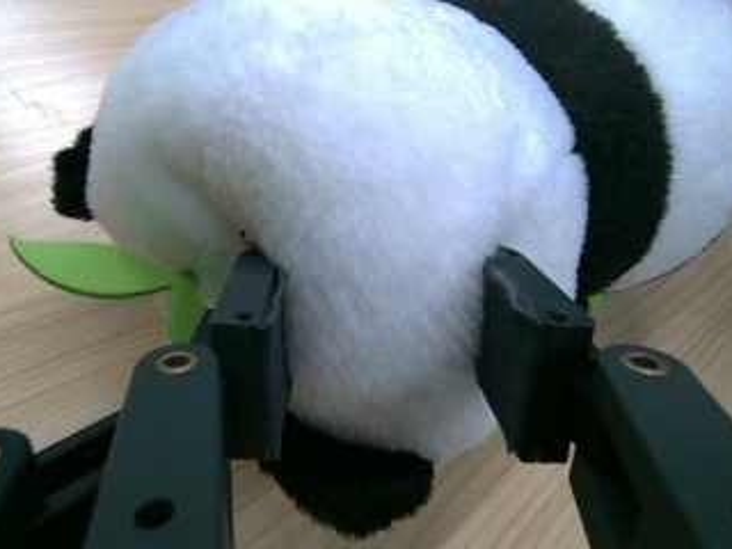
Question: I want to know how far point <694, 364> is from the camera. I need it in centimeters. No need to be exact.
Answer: It's 23 centimeters away.

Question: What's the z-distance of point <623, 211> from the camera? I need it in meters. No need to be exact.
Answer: 0.13 meters, roughly.

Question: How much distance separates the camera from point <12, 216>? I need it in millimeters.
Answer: Close to 176 millimeters.

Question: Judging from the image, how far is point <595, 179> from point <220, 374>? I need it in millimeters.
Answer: About 103 millimeters.

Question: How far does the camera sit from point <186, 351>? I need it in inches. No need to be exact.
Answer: 3 inches.

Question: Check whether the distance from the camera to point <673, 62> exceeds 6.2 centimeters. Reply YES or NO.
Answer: YES

